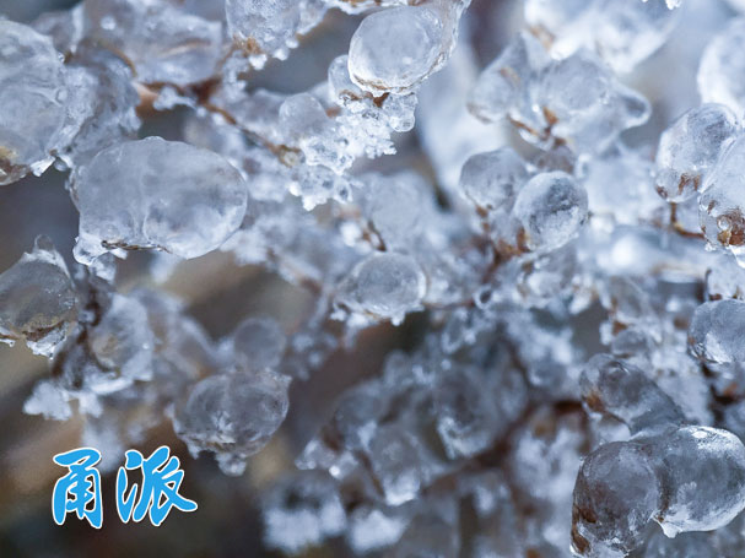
Q1. What's the physical length of the ice bead at (156, 199)? (Unit: inches)
A1. Approx. 0.6 inches.

